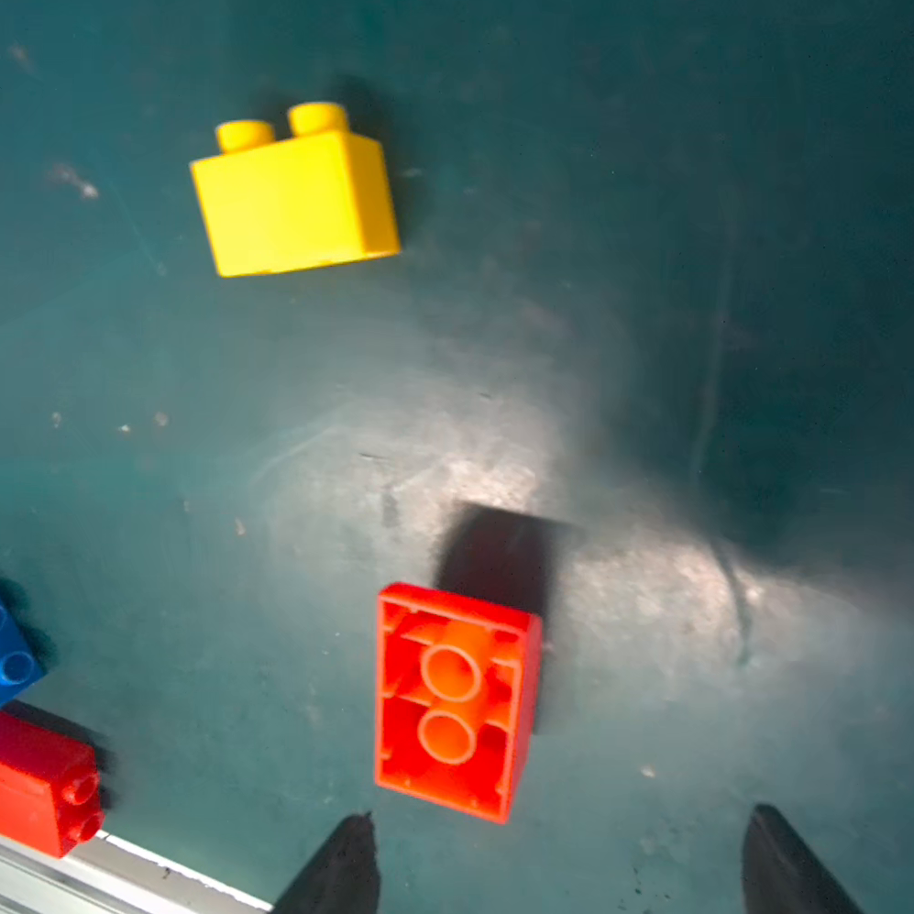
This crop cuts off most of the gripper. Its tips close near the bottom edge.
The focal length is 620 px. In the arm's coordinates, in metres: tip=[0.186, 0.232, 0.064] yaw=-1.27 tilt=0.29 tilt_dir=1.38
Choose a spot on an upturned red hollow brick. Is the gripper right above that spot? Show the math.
Upturned red hollow brick: pixel (457, 699)
Where the gripper would land: (596, 650)
Gap right in the image ~ -0.025 m
Gap up in the image ~ -0.001 m
Image right, in the arm's axes = (cos(yaw), sin(yaw)) = (cos(-1.27), sin(-1.27)) = (0.296, -0.955)
Image up, in the arm's axes = (-sin(yaw), cos(yaw)) = (0.955, 0.296)
Move = gap right * image right + gap up * image up = -0.025 * (0.296, -0.955) + (-0.001) * (0.955, 0.296) = (-0.008, 0.024) m
New position = tip + move = (0.186, 0.232) + (-0.008, 0.024) = (0.178, 0.256) m
Length of the move = sqrt((-0.008)**2 + 0.024**2) = 0.025 m
Lined up (within 0.02 m)? 0.025 >= 0.02, so no
